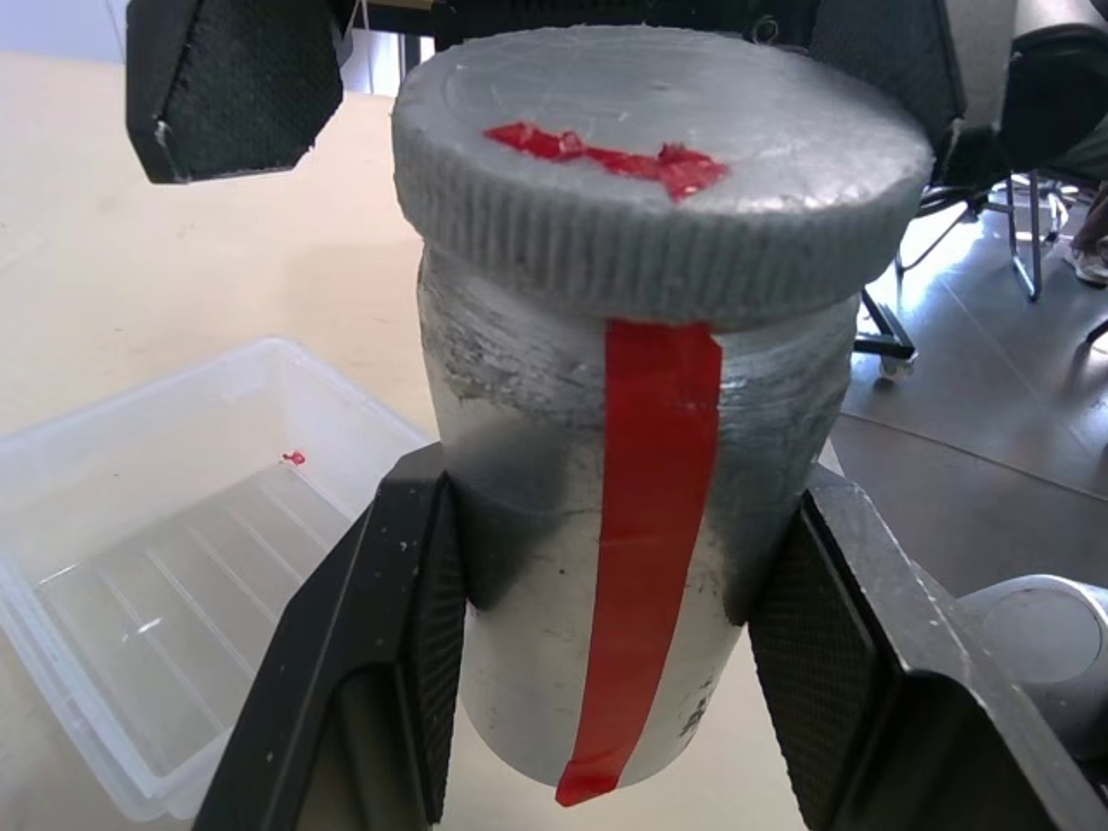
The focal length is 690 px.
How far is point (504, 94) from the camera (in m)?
0.063
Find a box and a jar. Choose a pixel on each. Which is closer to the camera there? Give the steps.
Box: at (156, 624), depth ≈ 18.0 cm
Jar: at (624, 572), depth ≈ 6.8 cm
Compare the depths: 6.8 < 18.0
Answer: jar
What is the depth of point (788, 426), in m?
0.061
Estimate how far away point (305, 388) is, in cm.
24.6
